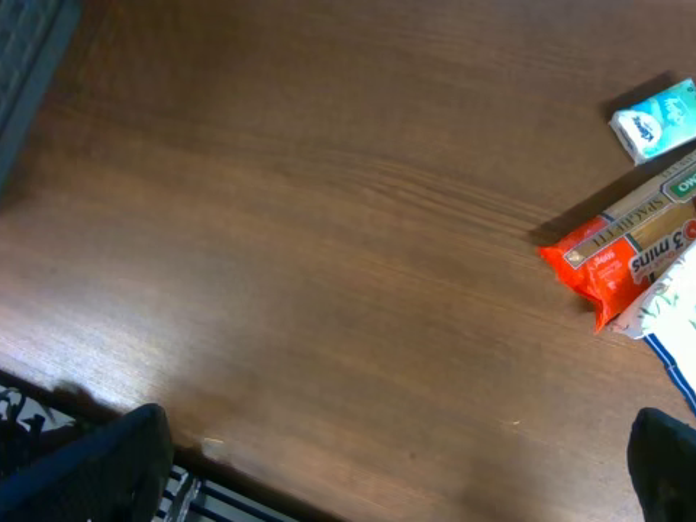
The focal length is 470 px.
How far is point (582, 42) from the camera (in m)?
0.483
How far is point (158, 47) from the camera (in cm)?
58.0
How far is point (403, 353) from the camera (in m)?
0.466
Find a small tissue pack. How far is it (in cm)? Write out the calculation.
Position in the image: (664, 119)
Edges: (651, 95), (676, 146)
Size in pixels = sqrt((676 - 651)^2 + (146 - 95)^2) = 57 px
Physical size: about 5.3 cm
Depth = focal length * physical size / size in pixels = 470 * 5.3 / 57 = 43.7 cm
